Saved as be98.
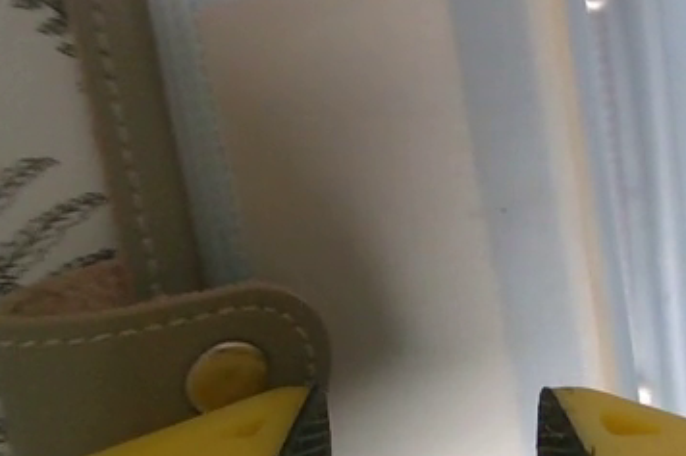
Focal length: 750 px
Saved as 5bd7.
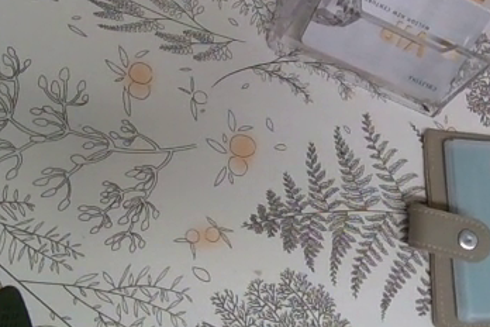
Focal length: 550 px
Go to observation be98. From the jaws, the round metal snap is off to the left as seen in the photo.
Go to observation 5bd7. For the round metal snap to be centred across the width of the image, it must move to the left.
